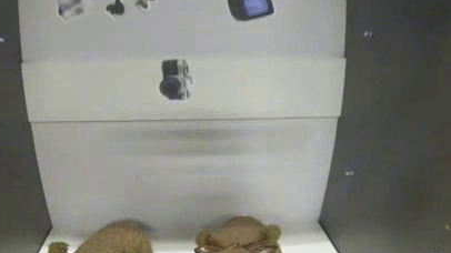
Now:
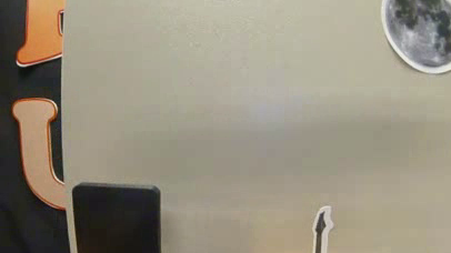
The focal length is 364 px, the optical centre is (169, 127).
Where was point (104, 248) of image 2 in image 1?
moved
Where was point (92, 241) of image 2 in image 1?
moved
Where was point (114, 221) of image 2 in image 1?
moved
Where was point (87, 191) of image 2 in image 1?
moved
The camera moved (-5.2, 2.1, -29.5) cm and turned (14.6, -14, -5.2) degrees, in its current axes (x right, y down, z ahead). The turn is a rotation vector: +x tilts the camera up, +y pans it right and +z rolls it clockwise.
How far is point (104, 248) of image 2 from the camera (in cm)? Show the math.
Same point in image 1: it moved, so can't triangulate
Depth by eye ≈ 11.9 cm
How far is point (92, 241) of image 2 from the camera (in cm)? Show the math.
Same point in image 1: it moved, so can't triangulate
Depth by eye ≈ 12.0 cm
